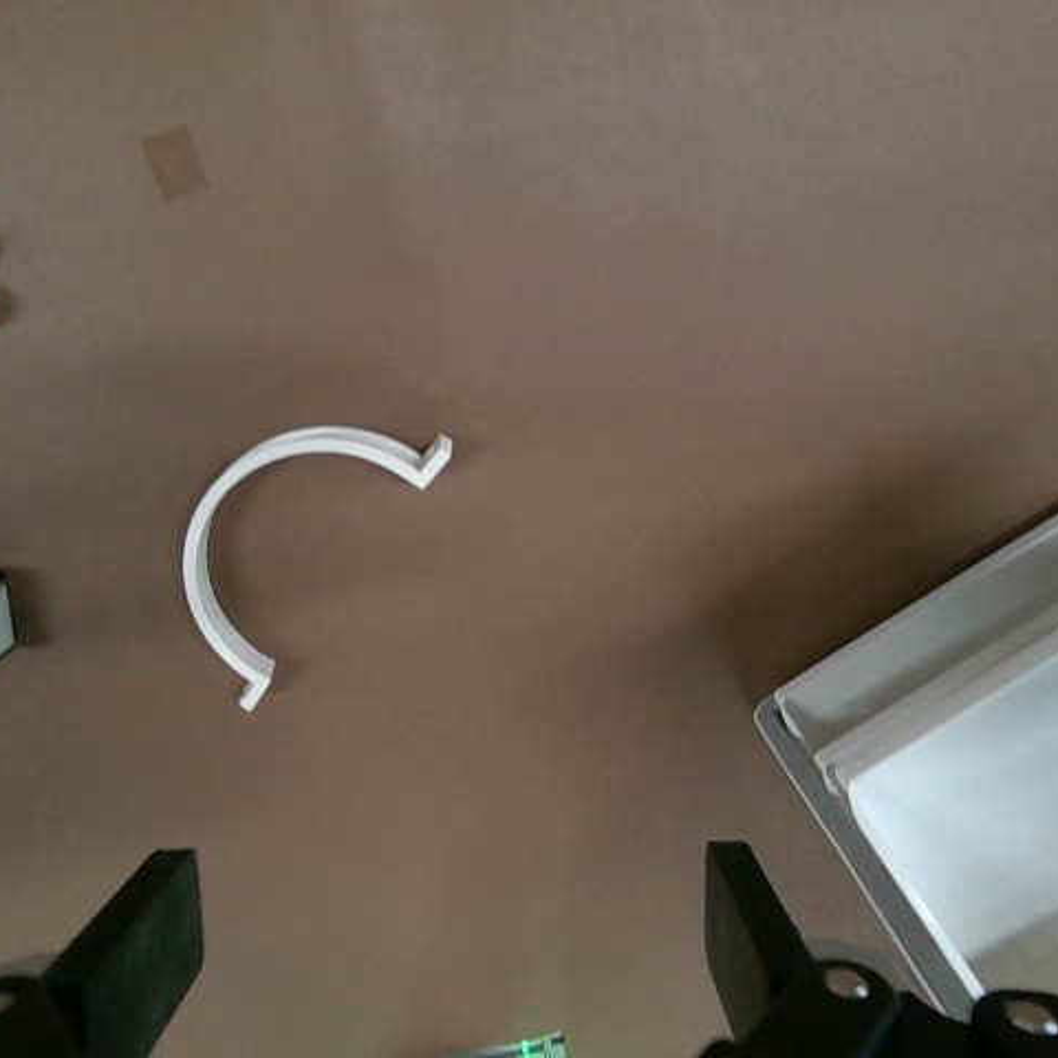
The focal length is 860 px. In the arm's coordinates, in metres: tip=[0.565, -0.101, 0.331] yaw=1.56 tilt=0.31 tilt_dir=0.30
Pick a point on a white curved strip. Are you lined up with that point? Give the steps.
White curved strip: at (419, 468)
Spot straight below the gripper: (432, 428)
Error right in the image: about -0.008 m
Error up in the image: about -0.018 m
Image right, in the arm's axes = (cos(yaw), sin(yaw)) = (cos(1.56), sin(1.56)) = (0.011, 1.000)
Image up, in the arm's axes = (-sin(yaw), cos(yaw)) = (-1.000, 0.011)
Move = error right * image right + error up * image up = -0.008 * (0.011, 1.000) + (-0.018) * (-1.000, 0.011) = (0.018, -0.008) m
Goal = tip + move = (0.565, -0.101) + (0.018, -0.008) = (0.583, -0.109) m
Length of the move = sqrt(0.018^2 + (-0.008)^2) = 0.01970 m
Lined up (within 0.02 m)? 0.01970 < 0.02, so yes
